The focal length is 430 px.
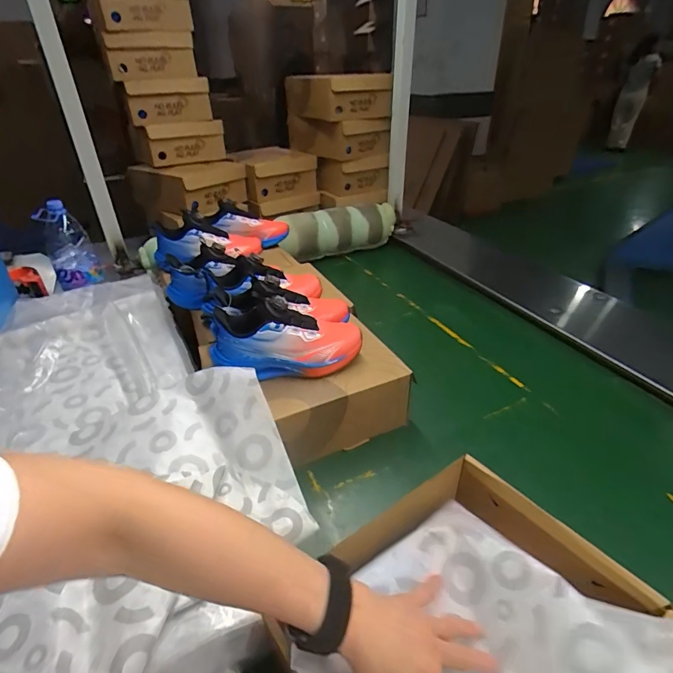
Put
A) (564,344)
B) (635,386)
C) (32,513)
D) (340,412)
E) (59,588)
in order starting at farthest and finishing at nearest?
(564,344)
(635,386)
(340,412)
(59,588)
(32,513)

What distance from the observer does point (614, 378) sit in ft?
2.751

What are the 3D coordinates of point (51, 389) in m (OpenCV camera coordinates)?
(-0.472, 0.087, 0.706)

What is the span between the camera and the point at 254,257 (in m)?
0.802

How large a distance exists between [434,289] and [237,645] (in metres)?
0.919

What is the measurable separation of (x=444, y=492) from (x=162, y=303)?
674mm

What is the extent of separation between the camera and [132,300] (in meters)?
0.900

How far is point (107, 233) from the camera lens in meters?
1.096

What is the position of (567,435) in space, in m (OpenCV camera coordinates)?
(0.404, 0.173, 0.747)

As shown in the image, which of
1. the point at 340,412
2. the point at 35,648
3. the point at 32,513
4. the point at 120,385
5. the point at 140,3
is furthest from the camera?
the point at 140,3

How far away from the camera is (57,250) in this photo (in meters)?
1.015

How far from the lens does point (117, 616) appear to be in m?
0.387

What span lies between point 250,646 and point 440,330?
0.728 m

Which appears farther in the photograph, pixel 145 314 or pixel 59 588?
pixel 145 314

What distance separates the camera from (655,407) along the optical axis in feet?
2.552

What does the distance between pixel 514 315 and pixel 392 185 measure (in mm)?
669

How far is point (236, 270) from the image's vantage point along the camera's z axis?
813 millimetres

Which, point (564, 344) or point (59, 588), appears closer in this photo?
point (59, 588)

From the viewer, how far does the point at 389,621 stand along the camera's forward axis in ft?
1.121

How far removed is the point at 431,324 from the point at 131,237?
1.064 metres

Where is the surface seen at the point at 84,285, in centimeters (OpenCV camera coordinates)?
(-60.8, -12.3, 103.0)

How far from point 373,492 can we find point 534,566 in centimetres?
25.8
